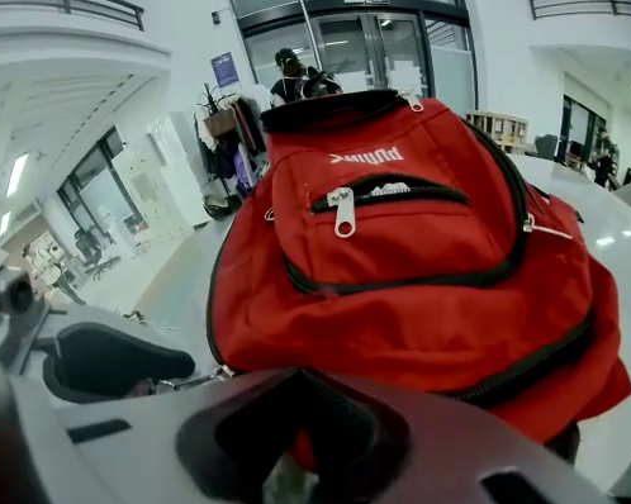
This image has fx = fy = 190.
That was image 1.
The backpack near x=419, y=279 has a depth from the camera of 0.13 metres.
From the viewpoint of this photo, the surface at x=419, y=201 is 0.13 metres away.
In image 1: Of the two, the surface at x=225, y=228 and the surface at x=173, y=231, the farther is the surface at x=173, y=231.
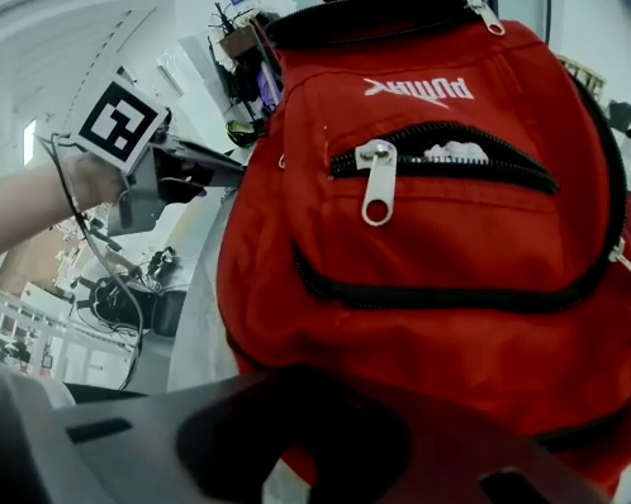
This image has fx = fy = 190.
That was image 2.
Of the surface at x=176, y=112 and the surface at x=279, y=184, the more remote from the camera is the surface at x=176, y=112.
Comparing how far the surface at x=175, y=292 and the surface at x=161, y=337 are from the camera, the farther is the surface at x=175, y=292.
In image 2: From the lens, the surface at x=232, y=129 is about 2.14 metres away.
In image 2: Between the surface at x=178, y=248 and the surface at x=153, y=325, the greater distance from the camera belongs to the surface at x=178, y=248.
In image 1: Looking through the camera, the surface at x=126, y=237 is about 2.92 metres away.
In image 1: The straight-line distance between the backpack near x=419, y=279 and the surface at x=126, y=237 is 4.86 metres.
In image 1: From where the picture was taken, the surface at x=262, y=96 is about 2.01 metres away.
